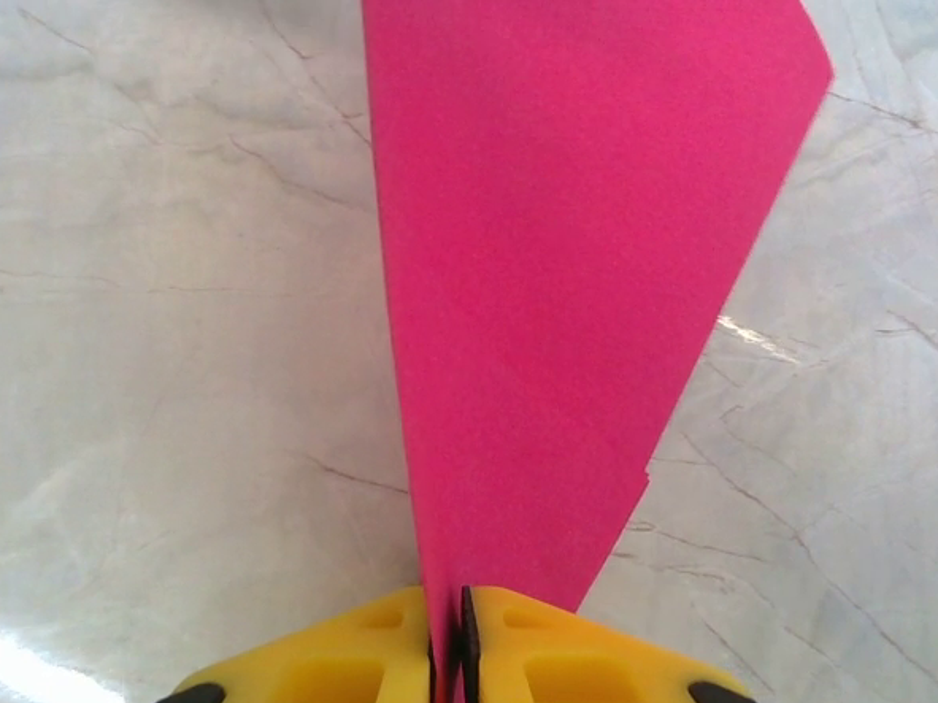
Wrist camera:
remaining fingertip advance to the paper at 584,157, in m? 0.061
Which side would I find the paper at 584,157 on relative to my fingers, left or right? right
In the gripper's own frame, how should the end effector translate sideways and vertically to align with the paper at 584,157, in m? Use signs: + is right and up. 0.026, 0.058
